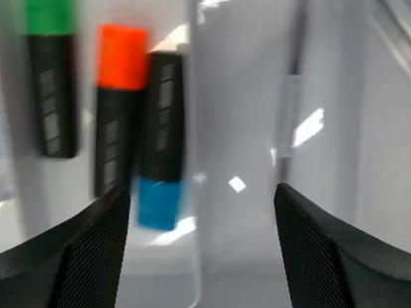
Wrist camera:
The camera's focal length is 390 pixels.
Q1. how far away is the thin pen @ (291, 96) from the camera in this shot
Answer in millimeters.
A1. ~228 millimeters

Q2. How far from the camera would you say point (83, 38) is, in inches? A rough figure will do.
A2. ~9 inches

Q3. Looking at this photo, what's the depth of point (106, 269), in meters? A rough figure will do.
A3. ~0.11 meters

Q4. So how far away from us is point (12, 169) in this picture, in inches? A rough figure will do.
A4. ~9 inches

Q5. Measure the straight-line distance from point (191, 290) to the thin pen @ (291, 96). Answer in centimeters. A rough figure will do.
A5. ~14 centimeters

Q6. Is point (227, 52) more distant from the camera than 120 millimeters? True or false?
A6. true

